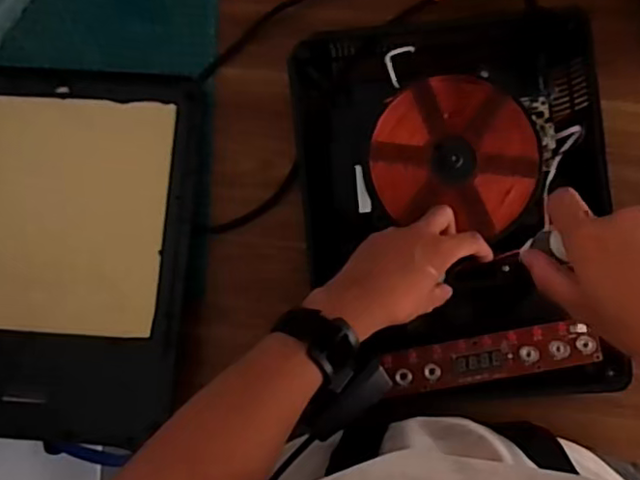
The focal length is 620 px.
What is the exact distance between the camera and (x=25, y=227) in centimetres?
55.2

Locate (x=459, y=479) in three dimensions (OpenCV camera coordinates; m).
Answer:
(0.074, 0.127, 0.317)

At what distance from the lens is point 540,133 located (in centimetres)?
57.7

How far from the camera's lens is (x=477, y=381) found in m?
0.53

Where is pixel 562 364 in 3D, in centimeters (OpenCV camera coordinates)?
(20.9, 10.8, 51.8)

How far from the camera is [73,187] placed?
54.5 cm

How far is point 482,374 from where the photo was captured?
1.739ft

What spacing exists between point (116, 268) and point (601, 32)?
0.54 meters

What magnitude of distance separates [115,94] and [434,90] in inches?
12.16

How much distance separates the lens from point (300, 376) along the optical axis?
15.89 inches

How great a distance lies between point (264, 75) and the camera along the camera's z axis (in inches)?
24.81

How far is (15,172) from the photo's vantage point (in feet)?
1.83

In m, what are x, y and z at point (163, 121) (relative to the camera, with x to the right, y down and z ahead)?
(-0.147, -0.111, 0.594)

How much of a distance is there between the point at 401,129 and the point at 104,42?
0.31 metres

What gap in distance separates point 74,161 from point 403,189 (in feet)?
0.95

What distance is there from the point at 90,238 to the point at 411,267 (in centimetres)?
28.8

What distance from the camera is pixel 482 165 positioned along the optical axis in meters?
0.55
